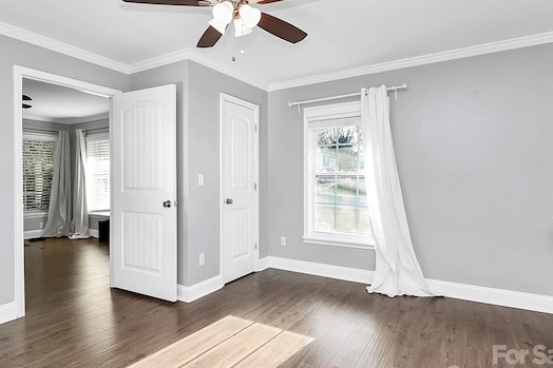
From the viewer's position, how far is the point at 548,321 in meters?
3.02

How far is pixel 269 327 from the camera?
284 cm

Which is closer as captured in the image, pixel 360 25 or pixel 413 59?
pixel 360 25

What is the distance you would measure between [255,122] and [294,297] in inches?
87.1

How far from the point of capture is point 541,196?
322 centimetres

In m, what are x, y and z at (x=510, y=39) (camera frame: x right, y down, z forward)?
(2.15, -1.34, 3.25)

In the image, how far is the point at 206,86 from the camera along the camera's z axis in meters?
3.66

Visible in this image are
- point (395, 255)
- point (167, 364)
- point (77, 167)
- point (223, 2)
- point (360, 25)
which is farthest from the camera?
point (77, 167)

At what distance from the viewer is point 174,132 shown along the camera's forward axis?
3.35 metres

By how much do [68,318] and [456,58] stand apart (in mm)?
4422

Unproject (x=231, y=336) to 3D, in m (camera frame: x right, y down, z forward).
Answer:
(-0.35, 1.19, 2.66)

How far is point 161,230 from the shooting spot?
11.2 feet

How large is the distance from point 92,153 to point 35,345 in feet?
18.4

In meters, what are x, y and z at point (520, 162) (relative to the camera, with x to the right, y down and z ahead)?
(2.28, -0.20, 3.30)

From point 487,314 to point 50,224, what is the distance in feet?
25.4

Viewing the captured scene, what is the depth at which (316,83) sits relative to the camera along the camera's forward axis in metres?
4.36

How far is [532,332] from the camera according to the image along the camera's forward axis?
110 inches

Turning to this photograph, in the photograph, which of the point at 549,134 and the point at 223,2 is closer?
the point at 223,2

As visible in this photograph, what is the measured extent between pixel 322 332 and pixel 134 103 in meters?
2.86

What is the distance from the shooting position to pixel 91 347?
2440 millimetres

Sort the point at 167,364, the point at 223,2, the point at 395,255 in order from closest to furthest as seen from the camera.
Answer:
the point at 223,2 < the point at 167,364 < the point at 395,255

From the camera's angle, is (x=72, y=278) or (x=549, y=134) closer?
(x=549, y=134)

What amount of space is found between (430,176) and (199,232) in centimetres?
250
